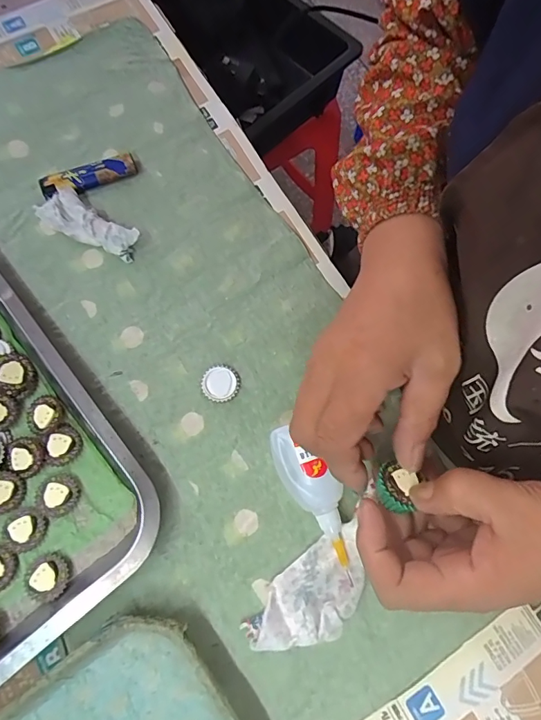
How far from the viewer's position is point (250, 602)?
303 mm

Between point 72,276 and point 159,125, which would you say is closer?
point 72,276

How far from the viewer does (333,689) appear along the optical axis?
0.953 feet

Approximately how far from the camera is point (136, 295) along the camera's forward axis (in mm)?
362

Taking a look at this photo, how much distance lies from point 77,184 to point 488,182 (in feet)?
1.042

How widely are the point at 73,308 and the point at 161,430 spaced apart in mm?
122

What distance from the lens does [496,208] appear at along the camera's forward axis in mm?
216

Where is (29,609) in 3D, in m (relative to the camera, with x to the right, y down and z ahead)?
(-0.158, 0.164, 0.293)

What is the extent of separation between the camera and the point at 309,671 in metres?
0.294

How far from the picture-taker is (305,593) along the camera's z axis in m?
0.298

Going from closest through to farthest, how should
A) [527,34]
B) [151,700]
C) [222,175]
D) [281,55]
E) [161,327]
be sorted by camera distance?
[527,34] → [151,700] → [161,327] → [222,175] → [281,55]

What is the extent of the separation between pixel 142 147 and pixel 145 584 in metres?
0.354

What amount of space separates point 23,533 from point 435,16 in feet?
1.405

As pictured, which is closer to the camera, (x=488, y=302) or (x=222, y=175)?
(x=488, y=302)

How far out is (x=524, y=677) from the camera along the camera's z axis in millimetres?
297

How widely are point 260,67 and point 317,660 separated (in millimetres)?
775

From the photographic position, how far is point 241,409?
341 mm

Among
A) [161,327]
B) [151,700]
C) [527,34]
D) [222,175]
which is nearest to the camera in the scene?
[527,34]

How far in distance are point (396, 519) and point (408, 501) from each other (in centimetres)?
1.6

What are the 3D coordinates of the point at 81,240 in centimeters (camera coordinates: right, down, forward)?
(-15.4, -9.8, 36.5)

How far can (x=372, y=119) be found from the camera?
0.303 m

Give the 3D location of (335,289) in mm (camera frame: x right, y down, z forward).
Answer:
(55, -59, 374)

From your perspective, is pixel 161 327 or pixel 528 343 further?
pixel 161 327
